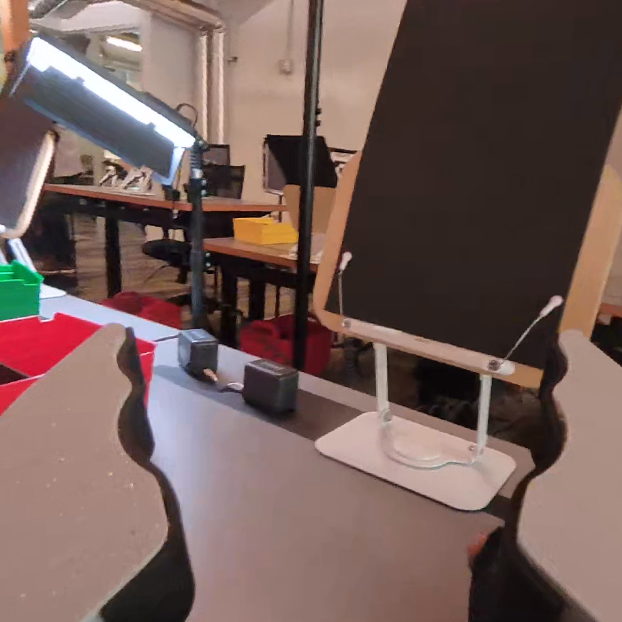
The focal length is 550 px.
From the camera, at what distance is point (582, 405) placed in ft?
0.305

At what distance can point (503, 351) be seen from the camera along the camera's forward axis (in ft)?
1.846

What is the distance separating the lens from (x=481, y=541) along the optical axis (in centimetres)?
50.8

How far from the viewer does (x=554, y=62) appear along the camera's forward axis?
0.585 m

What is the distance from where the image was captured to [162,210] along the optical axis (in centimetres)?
286.4

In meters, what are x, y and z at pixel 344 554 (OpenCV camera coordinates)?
(0.032, 0.228, 0.487)

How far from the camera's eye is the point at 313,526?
52.6cm

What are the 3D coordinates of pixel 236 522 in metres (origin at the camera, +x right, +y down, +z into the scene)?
(-0.071, 0.212, 0.526)

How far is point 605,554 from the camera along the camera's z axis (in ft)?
0.217

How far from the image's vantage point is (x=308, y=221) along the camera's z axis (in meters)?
1.907

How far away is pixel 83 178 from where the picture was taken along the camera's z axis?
14.267 ft

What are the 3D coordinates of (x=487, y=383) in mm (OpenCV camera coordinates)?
(205, 89, 616)
